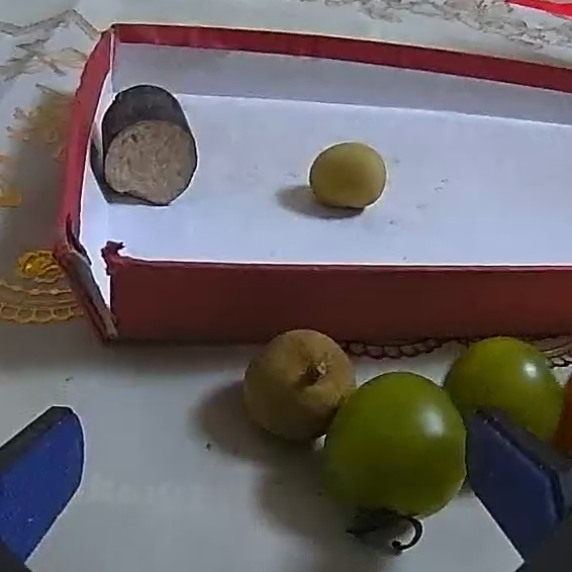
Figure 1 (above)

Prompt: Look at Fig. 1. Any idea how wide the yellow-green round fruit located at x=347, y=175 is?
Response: roughly 3.1 cm

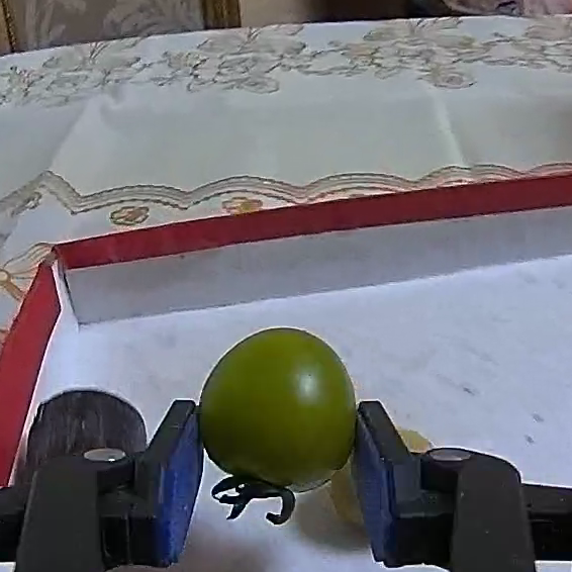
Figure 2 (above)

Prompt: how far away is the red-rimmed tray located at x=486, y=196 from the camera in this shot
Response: roughly 26.9 cm

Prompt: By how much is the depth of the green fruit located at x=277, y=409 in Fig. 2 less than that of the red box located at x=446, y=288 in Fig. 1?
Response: 7.6 cm

